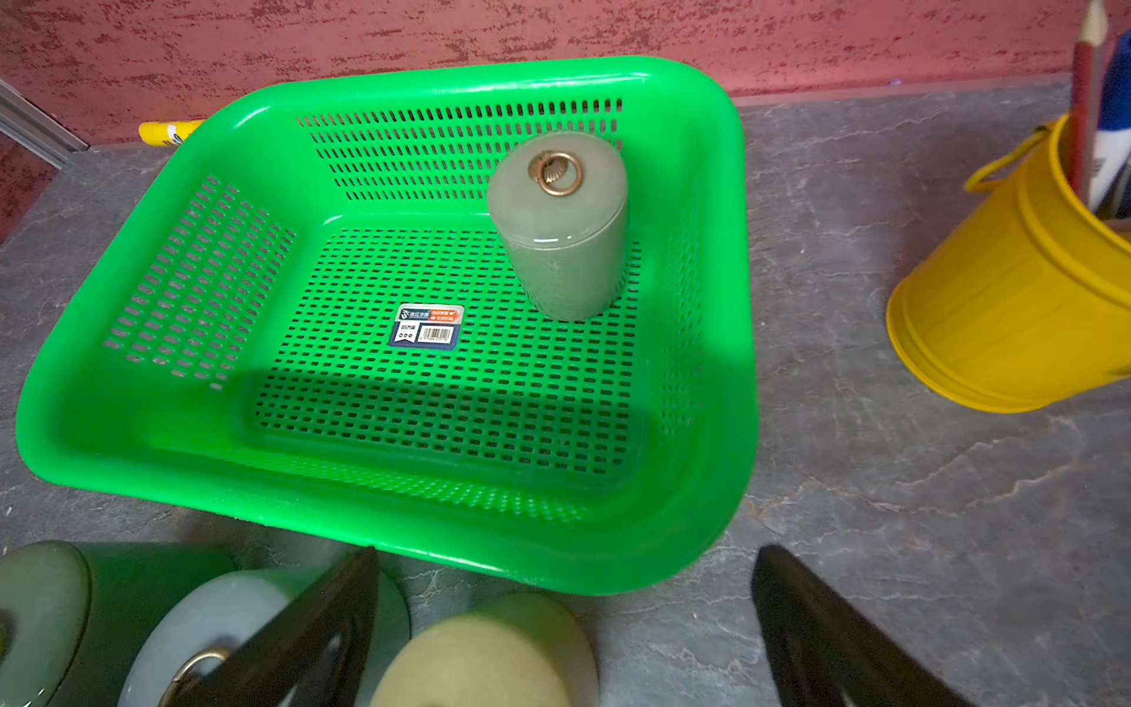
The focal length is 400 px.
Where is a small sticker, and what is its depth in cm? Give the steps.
Position in the image: (426, 327)
Edge pixels: (393, 324), (460, 328)
Size in the image = sqrt((460 - 393)**2 + (328 - 324)**2) = 67 px
Real size ~ 5.4 cm
Depth = focal length * real size / size in the image = 400 * 5.4 / 67 = 32.2 cm
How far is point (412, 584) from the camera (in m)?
0.236
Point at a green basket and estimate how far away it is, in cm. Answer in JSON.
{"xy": [548, 455], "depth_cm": 25.4}
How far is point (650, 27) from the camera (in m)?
0.335
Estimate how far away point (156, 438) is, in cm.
24.0
